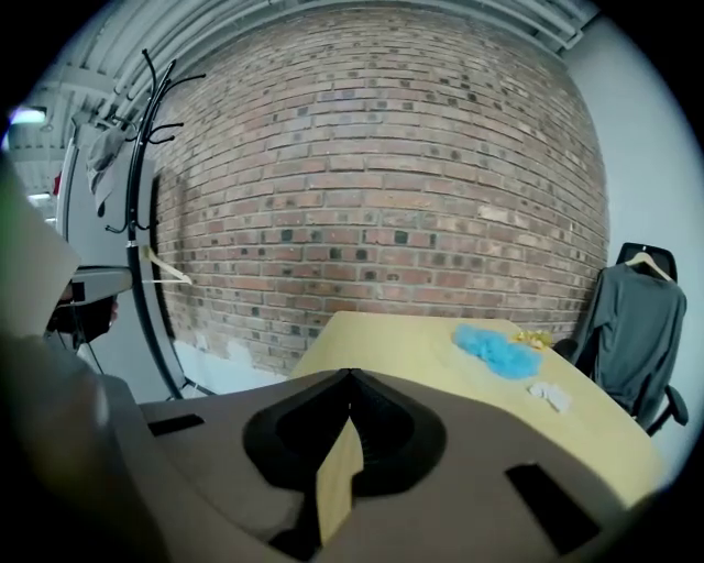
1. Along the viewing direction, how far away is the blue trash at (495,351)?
24.7cm
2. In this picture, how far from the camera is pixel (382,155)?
43.3cm
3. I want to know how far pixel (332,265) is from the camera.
53.8cm
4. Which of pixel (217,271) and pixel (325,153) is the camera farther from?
pixel (217,271)
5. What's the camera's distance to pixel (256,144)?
46.0cm
